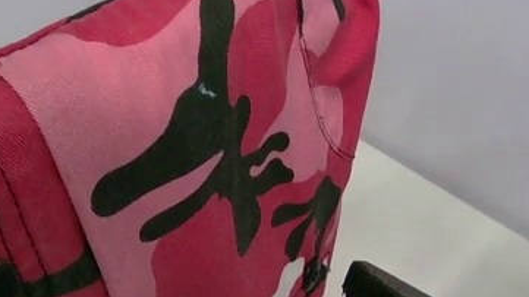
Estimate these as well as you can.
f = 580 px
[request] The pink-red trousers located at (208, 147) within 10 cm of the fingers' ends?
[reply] Yes
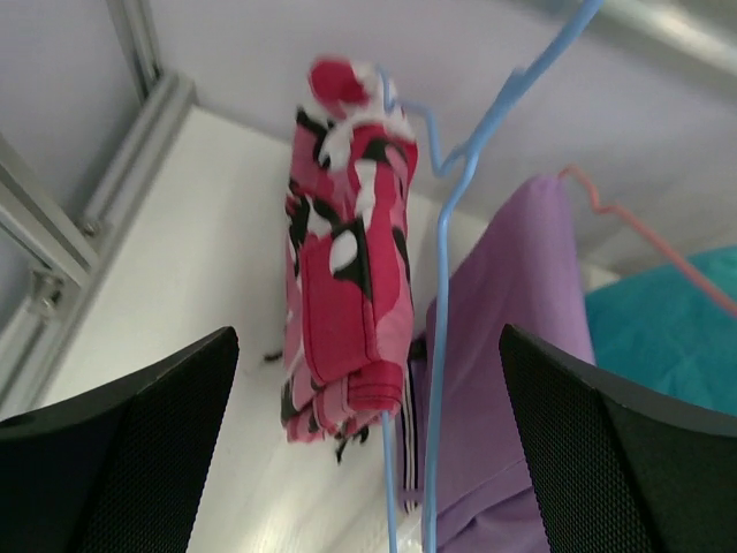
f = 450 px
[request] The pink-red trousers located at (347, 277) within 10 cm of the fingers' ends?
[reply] No
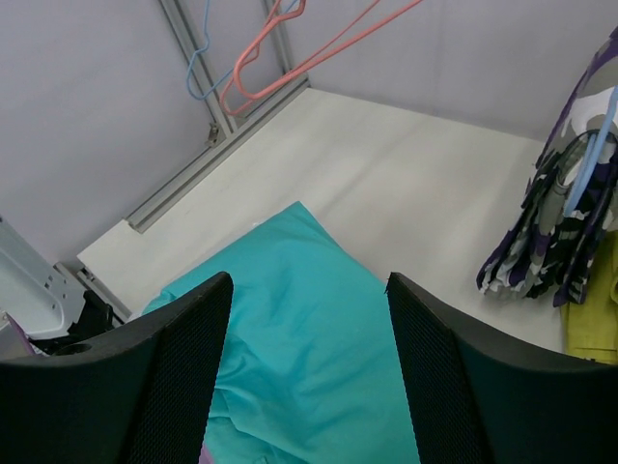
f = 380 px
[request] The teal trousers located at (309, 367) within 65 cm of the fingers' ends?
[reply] Yes
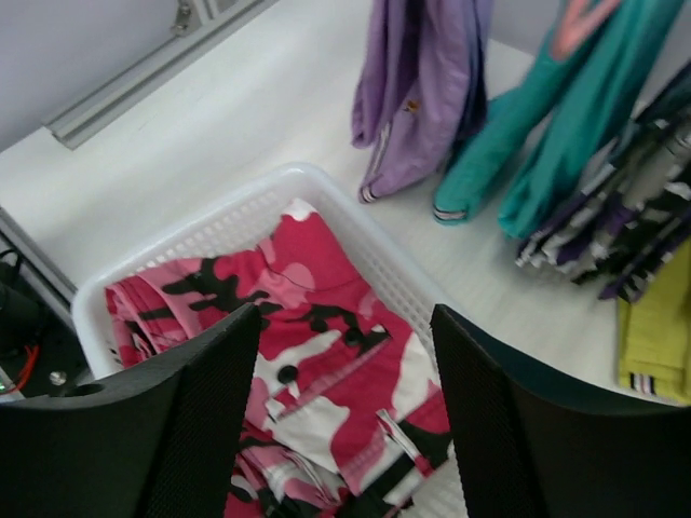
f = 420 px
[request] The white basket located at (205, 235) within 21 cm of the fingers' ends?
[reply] No
